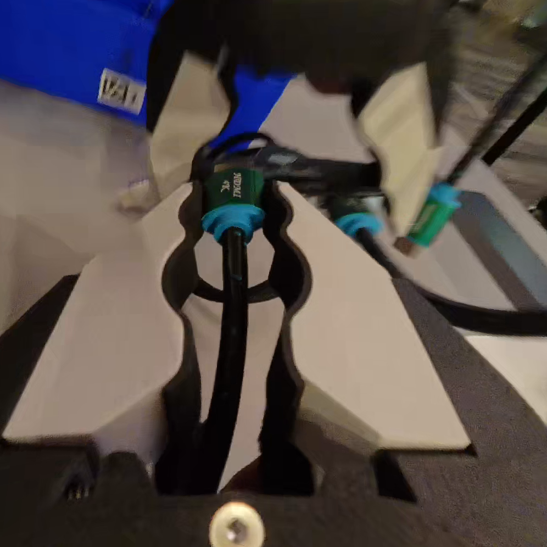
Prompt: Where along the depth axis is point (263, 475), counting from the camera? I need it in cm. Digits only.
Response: 26.1

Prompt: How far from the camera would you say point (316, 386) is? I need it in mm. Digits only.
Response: 74

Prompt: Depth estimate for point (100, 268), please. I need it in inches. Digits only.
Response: 3.7

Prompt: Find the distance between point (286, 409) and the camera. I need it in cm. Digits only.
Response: 8.2

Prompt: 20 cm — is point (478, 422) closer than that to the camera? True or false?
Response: true

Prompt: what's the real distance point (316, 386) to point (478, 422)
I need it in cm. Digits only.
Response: 2.4

